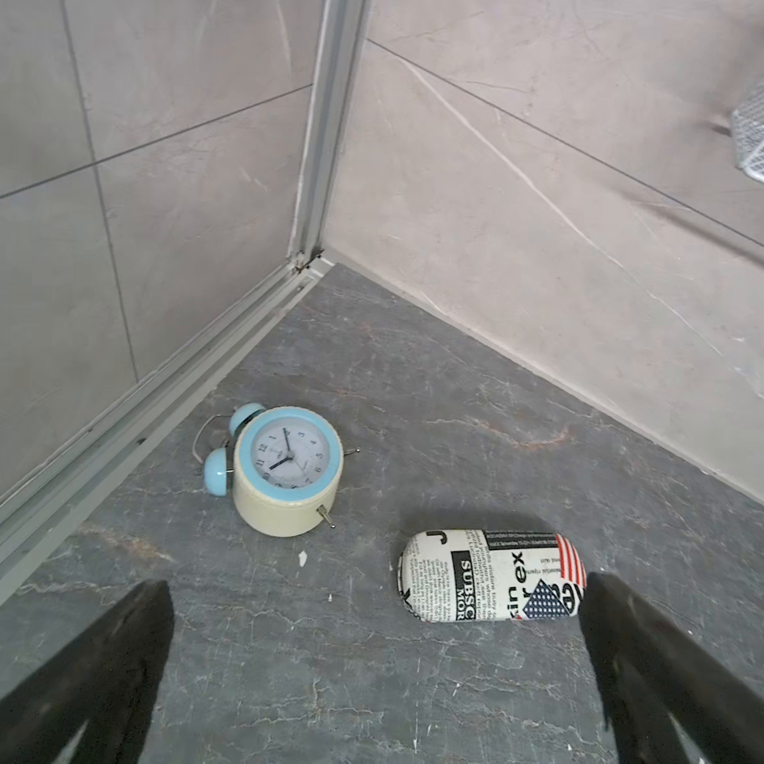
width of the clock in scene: 0.098 m
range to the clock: 0.335 m
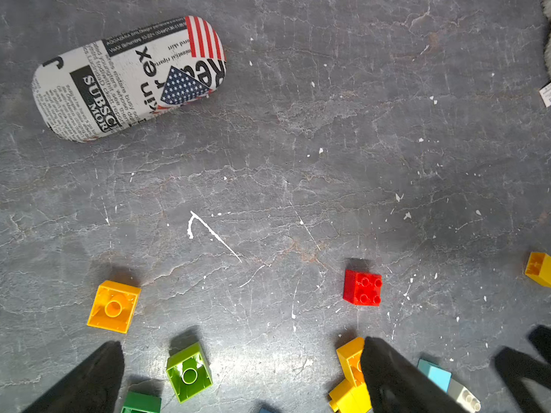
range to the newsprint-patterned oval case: 0.203 m
